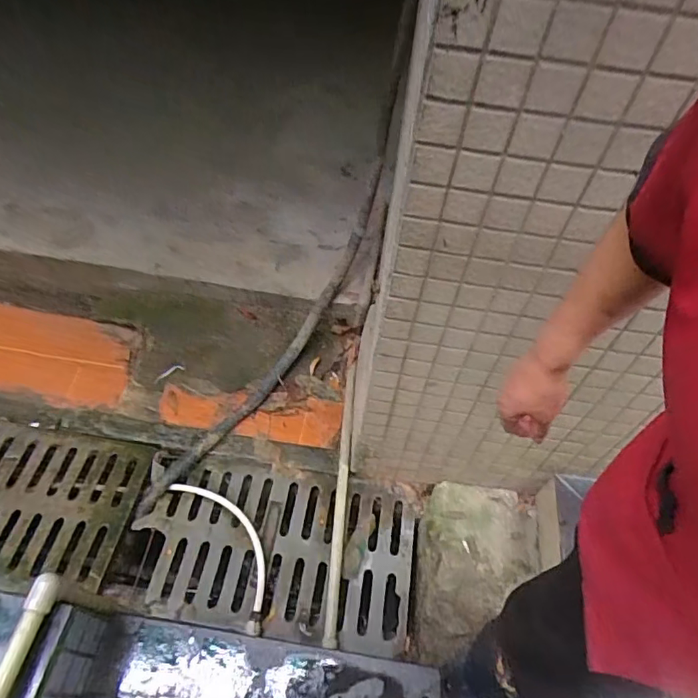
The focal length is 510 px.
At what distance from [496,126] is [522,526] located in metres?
0.971

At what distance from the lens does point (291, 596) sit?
1139mm

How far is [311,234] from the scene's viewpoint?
162.9 centimetres

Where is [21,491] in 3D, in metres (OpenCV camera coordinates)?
(-0.802, 0.350, 1.248)

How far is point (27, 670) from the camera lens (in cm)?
64.1

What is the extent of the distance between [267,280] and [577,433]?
0.881 metres

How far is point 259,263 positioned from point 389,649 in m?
1.030

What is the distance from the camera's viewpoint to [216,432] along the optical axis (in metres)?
1.336

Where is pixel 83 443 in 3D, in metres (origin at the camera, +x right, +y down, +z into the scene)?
(-0.687, 0.245, 1.321)

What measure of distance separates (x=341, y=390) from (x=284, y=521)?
1.286 feet

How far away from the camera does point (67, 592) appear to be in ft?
2.322

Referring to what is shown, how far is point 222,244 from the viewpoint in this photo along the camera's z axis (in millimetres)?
1489

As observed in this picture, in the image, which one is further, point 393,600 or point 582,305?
point 393,600

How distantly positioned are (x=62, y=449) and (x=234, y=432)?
43.7 centimetres

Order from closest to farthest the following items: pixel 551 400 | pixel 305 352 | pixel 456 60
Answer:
1. pixel 456 60
2. pixel 551 400
3. pixel 305 352

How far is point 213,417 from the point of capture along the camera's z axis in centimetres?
137.5

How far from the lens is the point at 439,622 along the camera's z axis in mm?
1109

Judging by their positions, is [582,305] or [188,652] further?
[188,652]

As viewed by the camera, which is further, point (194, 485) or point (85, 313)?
point (85, 313)

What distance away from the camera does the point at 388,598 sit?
115.6 centimetres

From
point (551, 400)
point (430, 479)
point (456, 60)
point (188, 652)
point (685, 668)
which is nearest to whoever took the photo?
point (685, 668)

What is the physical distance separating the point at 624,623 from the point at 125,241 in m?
1.487

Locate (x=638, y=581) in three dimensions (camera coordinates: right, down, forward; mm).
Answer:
(252, 202, 444)
